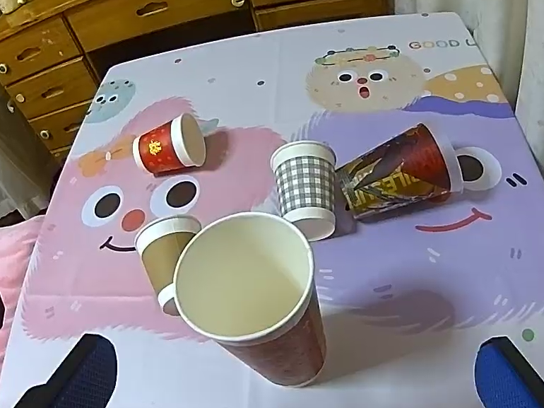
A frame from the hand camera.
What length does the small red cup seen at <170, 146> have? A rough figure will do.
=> Around 0.09 meters, longest side.
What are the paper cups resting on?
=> A tablecloth with cartoon faces
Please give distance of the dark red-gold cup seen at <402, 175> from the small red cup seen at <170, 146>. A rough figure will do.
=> I'd say 0.29 meters.
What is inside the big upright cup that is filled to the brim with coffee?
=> The big upright cup isn't filled with coffee; it looks empty.
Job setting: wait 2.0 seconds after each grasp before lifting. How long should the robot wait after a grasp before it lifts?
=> It should wait 2.0 seconds.
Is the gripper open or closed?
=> Wide open
